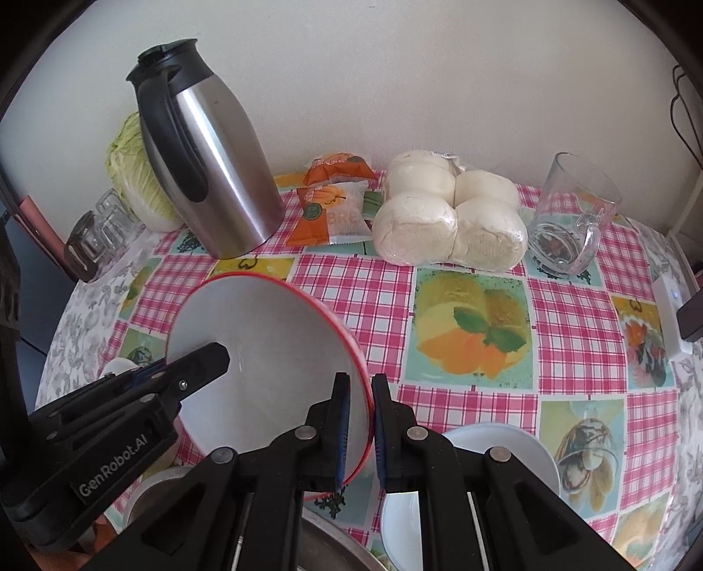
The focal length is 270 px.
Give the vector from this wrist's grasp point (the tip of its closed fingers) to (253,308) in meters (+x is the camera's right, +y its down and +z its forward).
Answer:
(-0.058, -0.037, 0.012)

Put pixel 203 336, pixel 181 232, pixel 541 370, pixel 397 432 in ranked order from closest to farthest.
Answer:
pixel 397 432 → pixel 203 336 → pixel 541 370 → pixel 181 232

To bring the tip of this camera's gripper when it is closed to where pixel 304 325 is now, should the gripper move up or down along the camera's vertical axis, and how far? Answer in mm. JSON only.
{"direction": "up", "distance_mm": 29}

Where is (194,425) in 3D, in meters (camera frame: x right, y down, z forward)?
(-0.093, 0.066, 0.124)

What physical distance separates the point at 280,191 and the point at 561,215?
1.212 ft

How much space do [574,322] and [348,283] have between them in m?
0.24

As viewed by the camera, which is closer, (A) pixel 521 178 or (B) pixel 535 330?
(B) pixel 535 330

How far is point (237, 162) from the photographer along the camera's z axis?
23.0cm

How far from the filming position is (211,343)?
0.445ft

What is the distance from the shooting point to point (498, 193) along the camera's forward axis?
0.685 feet

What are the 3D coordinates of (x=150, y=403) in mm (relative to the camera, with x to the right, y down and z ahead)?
(-74, 33, 71)

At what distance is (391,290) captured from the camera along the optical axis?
0.25m

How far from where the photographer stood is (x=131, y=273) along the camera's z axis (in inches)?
13.60

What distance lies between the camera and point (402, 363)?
0.22m

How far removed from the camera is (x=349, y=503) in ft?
0.55

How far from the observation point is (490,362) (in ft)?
0.67

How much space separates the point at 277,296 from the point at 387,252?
0.14m

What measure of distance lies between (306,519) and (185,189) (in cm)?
25.5

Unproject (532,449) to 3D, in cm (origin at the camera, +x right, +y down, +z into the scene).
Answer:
(10.9, 8.7, 12.5)

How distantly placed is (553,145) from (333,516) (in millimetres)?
523

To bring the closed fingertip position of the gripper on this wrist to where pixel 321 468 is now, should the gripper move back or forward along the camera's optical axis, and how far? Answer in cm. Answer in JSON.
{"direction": "back", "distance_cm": 6.2}

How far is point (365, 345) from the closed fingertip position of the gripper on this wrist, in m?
0.10

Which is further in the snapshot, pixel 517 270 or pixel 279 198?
pixel 279 198

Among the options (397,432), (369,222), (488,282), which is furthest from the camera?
(369,222)

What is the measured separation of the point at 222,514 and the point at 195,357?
94mm

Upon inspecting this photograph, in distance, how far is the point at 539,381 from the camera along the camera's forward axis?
7.40 inches

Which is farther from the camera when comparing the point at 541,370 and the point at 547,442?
the point at 541,370
